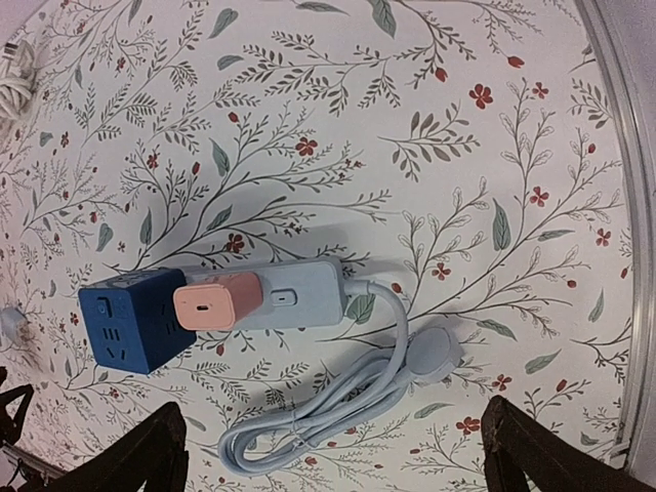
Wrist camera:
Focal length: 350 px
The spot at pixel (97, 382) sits 32.8 centimetres from the camera.
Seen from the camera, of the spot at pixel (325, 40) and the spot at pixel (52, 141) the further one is the spot at pixel (52, 141).
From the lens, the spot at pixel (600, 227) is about 20.1 centimetres away.
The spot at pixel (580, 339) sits 21.4 centimetres from the camera.
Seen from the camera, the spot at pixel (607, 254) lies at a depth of 20.2 centimetres.
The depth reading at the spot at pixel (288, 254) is 25.3 centimetres.
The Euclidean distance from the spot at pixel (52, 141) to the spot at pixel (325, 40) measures 31.9 centimetres.
